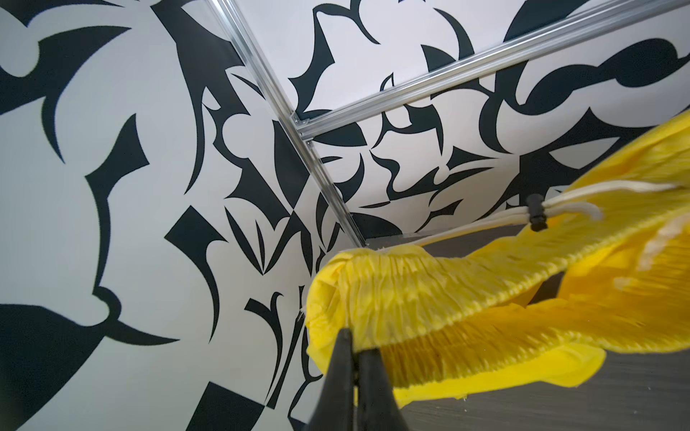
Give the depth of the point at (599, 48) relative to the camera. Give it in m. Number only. 0.414
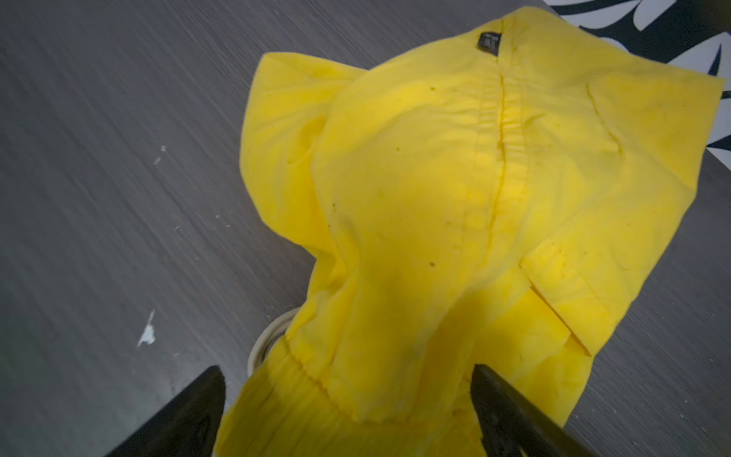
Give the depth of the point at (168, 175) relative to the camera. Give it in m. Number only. 0.202
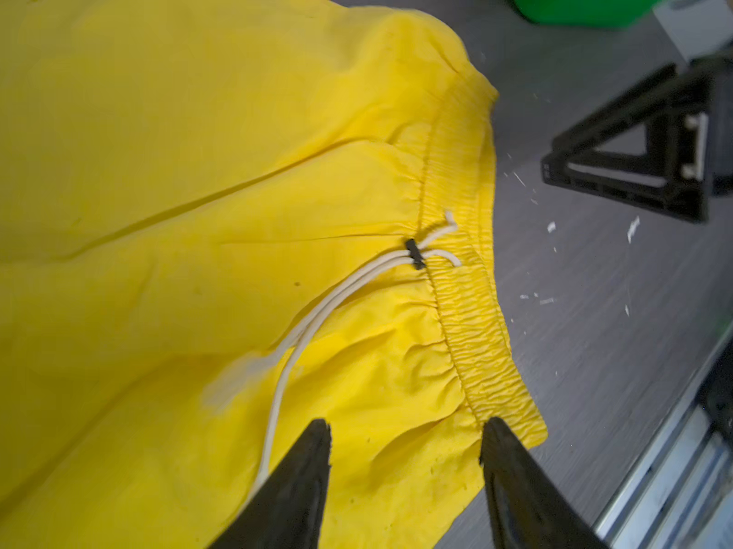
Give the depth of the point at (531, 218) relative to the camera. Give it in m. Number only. 0.289
